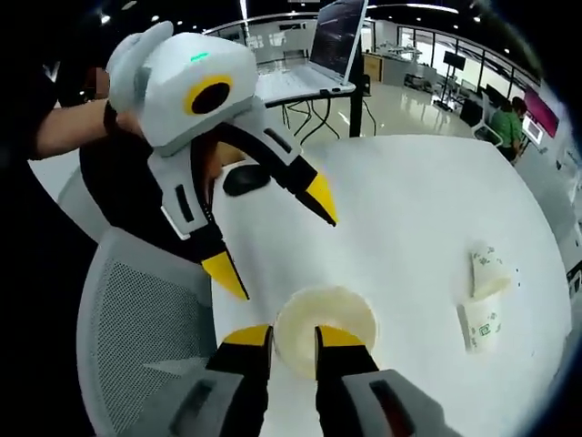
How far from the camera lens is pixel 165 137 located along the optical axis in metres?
0.080

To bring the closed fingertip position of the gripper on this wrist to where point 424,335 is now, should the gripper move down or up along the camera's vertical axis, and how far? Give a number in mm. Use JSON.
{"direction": "down", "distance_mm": 87}

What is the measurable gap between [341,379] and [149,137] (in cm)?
14.3

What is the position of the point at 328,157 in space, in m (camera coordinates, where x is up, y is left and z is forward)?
(0.172, -0.083, 0.403)

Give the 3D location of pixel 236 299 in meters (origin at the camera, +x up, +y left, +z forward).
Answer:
(-0.096, 0.080, 0.260)

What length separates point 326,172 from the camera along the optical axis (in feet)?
1.236

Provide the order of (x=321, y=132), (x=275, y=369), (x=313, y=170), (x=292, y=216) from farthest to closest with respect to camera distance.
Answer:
(x=321, y=132) > (x=292, y=216) > (x=275, y=369) > (x=313, y=170)

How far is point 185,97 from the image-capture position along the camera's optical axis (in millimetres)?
61

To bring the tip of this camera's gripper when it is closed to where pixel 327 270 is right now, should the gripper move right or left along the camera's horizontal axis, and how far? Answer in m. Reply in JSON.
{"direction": "right", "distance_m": 0.040}

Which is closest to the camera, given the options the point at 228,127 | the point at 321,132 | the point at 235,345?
the point at 235,345

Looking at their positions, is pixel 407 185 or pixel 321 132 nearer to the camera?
pixel 407 185

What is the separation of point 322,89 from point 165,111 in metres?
0.325

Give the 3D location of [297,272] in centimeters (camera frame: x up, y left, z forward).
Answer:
(-5.5, -0.8, 27.2)

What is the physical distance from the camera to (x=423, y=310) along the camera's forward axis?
0.699ft

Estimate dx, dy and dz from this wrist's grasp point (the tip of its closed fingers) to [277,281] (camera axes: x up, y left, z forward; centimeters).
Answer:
(-1.3, 3.2, 14.1)

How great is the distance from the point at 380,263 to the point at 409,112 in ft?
10.075

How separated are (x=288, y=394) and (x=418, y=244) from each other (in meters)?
0.298

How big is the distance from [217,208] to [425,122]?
2.975 metres

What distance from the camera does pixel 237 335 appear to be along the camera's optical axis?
90 millimetres

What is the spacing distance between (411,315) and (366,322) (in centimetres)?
16.2

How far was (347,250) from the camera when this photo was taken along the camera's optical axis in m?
0.280

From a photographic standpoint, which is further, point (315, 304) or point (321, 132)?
point (321, 132)

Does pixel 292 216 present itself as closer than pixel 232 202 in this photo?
Yes

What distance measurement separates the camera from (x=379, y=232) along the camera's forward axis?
290 millimetres

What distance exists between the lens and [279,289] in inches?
10.29

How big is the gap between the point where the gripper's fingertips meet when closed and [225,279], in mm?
65

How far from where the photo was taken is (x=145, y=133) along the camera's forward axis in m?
0.070
